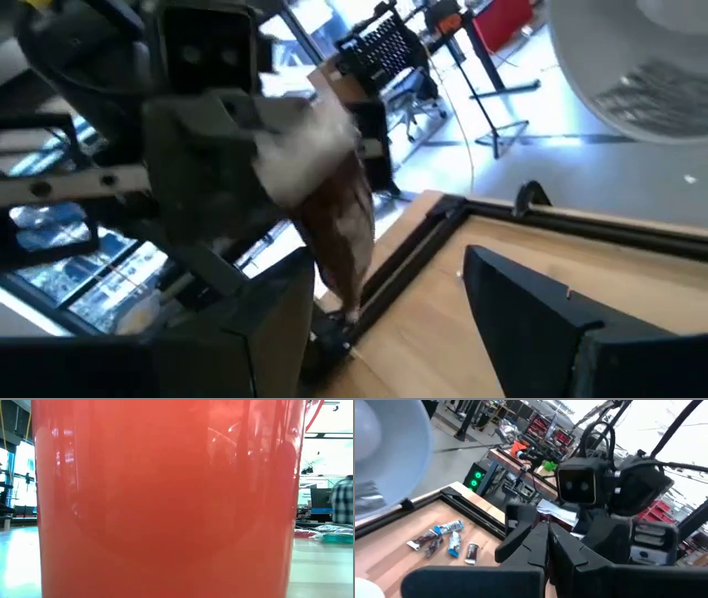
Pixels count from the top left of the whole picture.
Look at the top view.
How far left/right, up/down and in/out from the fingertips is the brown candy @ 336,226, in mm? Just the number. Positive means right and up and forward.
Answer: (-18, 9, 5)
